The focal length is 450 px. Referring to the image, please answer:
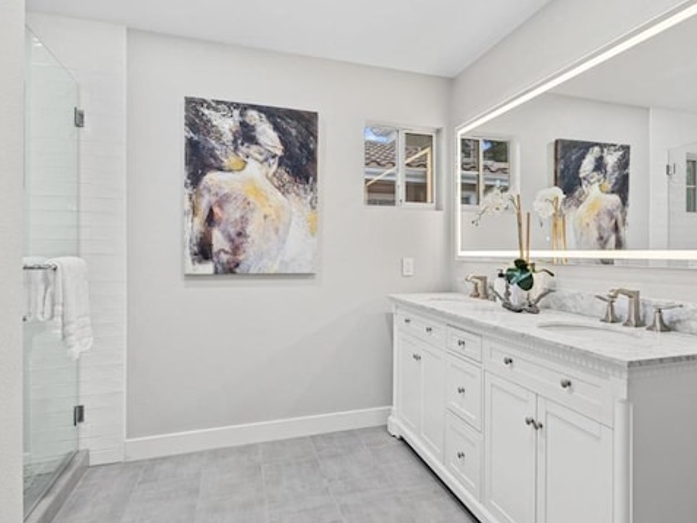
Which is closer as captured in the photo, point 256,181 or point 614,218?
point 614,218

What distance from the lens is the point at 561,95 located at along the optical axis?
7.33 feet

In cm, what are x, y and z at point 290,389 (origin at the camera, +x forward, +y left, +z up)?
(310, 38, -86)

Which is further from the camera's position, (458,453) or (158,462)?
(158,462)

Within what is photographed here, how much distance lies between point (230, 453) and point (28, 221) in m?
1.67

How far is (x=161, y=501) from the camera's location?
2.34 m

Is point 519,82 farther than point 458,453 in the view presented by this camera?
Yes

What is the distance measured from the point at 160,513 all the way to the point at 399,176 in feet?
8.16

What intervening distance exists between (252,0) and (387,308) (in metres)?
2.07

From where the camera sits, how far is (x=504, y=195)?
2.76m

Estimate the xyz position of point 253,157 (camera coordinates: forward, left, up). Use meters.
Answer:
(3.00, 0.60, 0.67)

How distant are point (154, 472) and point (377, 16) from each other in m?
2.86

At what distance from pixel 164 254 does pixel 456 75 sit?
7.82 ft

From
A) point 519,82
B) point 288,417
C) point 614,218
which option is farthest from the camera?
point 288,417

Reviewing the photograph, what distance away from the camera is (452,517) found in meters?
2.04

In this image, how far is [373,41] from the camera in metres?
2.87

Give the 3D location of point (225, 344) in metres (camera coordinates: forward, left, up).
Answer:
(3.01, 0.77, -0.53)

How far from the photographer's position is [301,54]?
311 centimetres

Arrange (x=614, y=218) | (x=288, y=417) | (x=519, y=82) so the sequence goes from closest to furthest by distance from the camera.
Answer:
(x=614, y=218) → (x=519, y=82) → (x=288, y=417)

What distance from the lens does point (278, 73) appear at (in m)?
3.09

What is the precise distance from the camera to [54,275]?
87.7 inches

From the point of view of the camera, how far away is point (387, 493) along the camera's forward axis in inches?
90.4

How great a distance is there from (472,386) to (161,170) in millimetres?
2213
